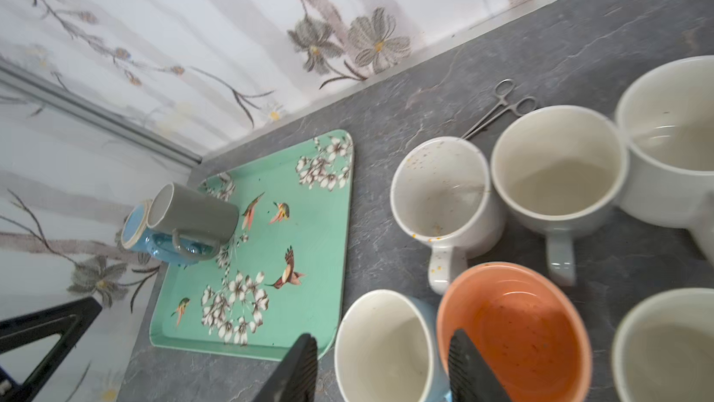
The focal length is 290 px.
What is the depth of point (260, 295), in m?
0.441
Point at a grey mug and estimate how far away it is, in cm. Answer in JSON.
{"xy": [187, 214], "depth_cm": 47.7}
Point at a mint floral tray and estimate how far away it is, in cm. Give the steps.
Location: (239, 304)
Opposite edges: (242, 356), (260, 158)
Size in pixels = √((260 - 242)² + (356 - 158)²) = 199 px
Physical size ≈ 31.2 cm
Distance = focal length × physical size / size in pixels = 290 × 31.2 / 199 = 45.5 cm
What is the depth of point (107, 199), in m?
0.630
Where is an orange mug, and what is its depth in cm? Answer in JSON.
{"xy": [513, 311], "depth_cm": 26.3}
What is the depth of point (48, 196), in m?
0.558
